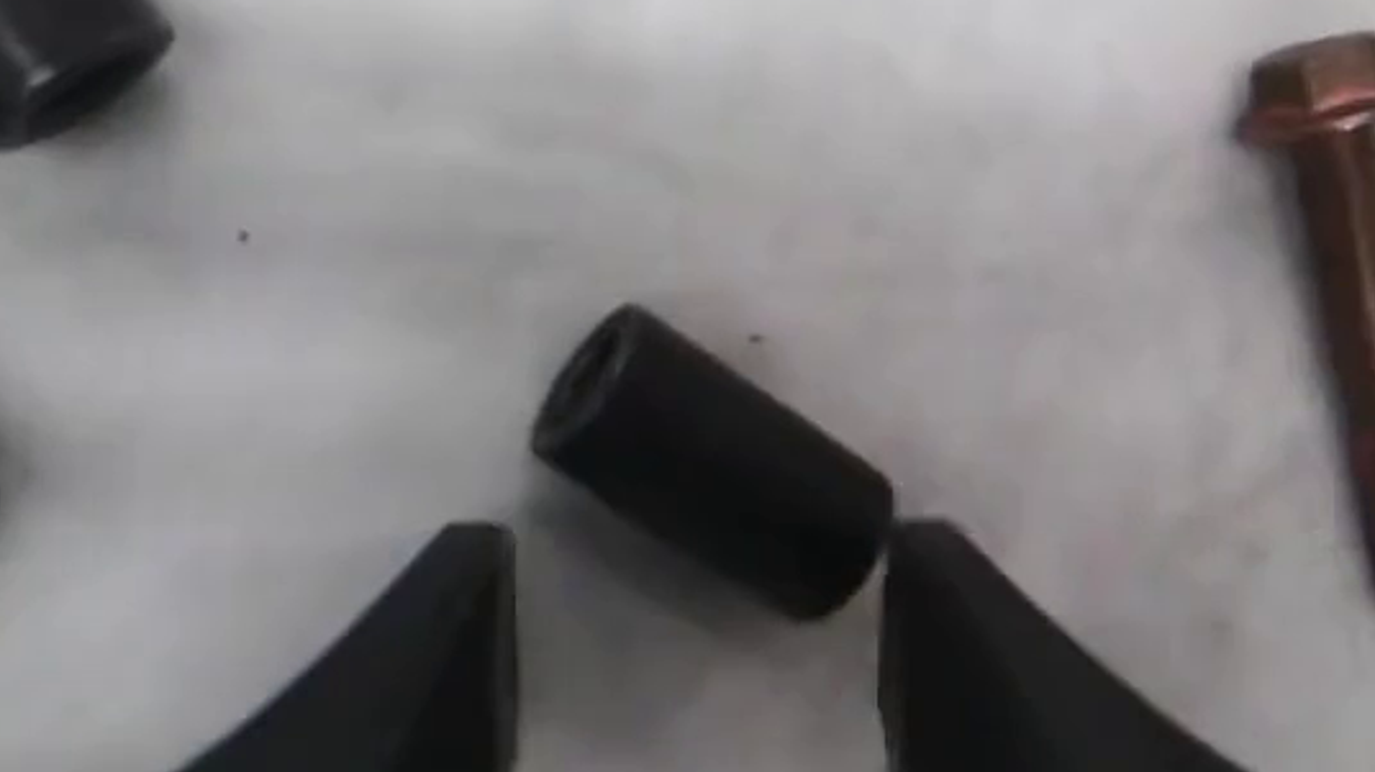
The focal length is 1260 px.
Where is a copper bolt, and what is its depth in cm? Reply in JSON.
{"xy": [1363, 329], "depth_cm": 15.2}
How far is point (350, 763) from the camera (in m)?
0.076
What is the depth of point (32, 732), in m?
0.117
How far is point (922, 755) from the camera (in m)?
0.104
